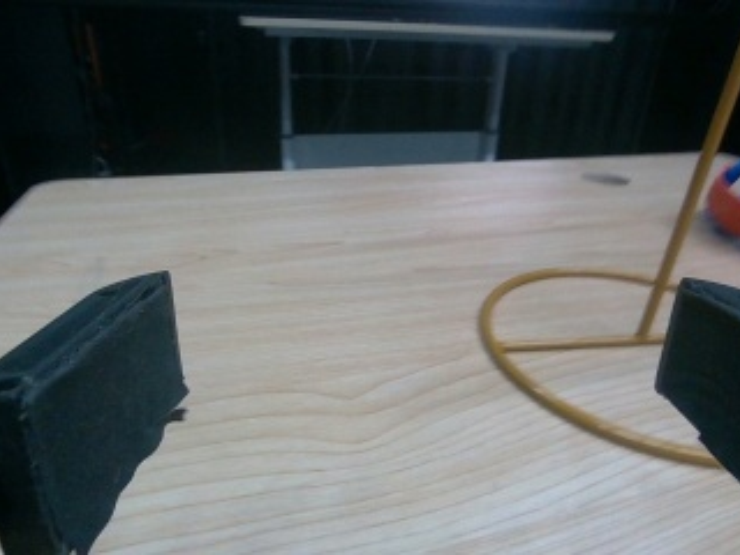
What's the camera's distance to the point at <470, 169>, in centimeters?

55.0

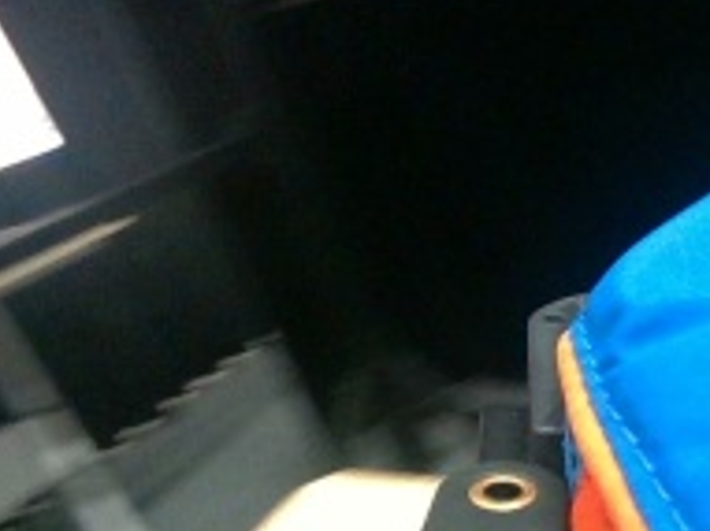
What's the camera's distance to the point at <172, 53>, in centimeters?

147.9

